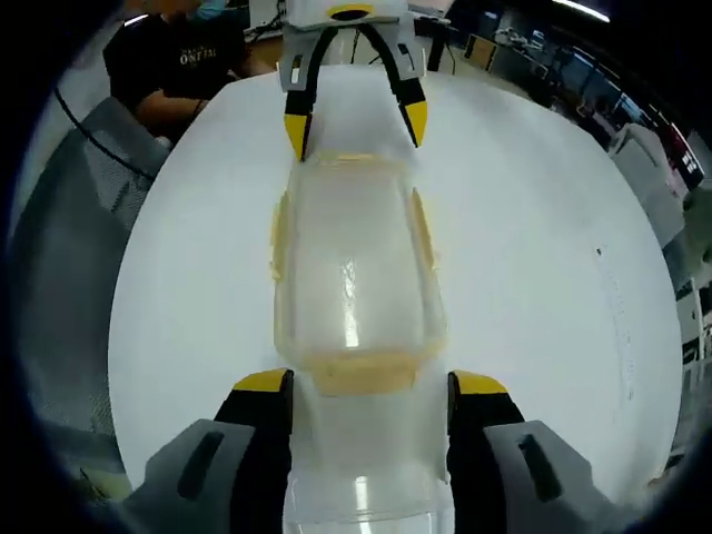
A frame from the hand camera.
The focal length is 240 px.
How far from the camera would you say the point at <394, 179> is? Maybe 20.5 cm.
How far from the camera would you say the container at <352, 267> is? Maybe 16.5 cm.
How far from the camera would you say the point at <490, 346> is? Maybe 14.7 cm.
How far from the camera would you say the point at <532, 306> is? Maybe 16.1 cm.
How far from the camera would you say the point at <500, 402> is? Maybe 7.0 cm.
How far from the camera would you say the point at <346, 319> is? Maybe 15.0 cm.
